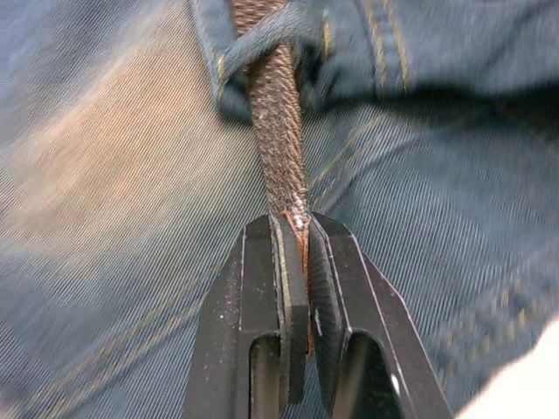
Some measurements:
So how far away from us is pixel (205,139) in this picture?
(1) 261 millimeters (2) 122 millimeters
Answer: (2)
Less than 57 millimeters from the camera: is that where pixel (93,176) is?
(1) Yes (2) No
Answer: (2)
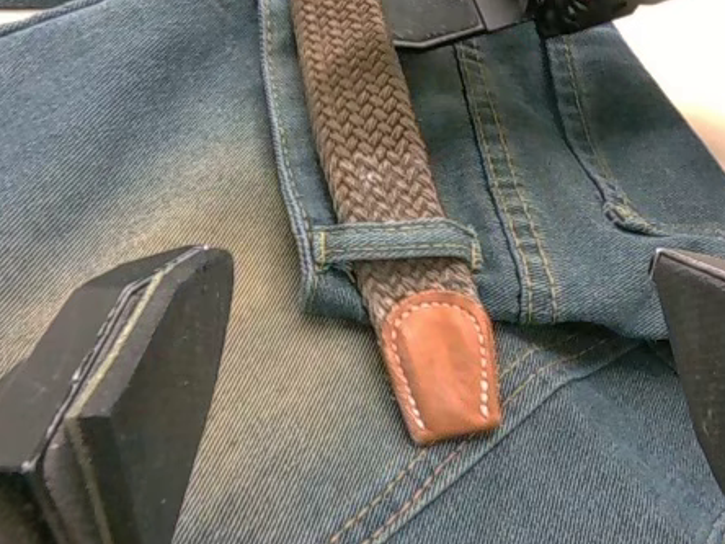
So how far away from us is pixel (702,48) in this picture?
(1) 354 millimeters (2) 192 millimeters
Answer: (1)
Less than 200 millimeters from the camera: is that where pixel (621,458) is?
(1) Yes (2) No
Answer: (1)
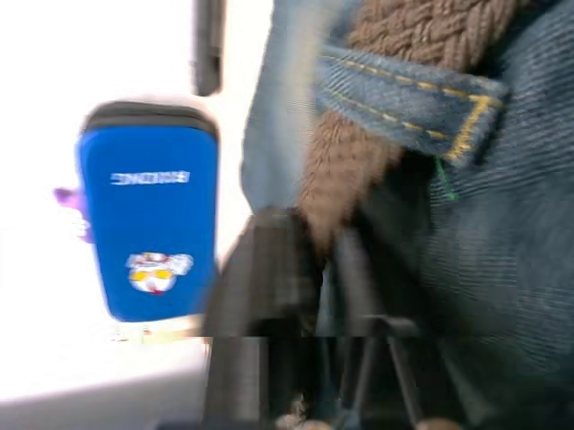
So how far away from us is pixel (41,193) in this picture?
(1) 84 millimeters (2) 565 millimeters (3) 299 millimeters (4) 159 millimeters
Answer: (2)
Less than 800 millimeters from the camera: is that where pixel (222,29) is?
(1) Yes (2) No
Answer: (1)
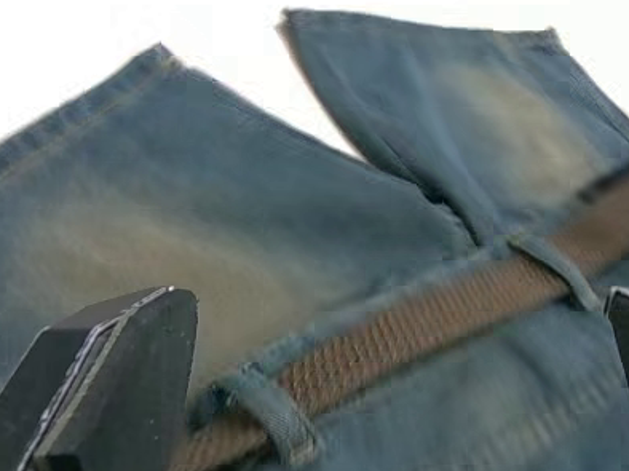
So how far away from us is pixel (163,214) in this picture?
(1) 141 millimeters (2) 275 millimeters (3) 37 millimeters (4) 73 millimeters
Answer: (2)
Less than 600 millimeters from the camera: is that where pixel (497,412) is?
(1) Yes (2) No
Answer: (1)
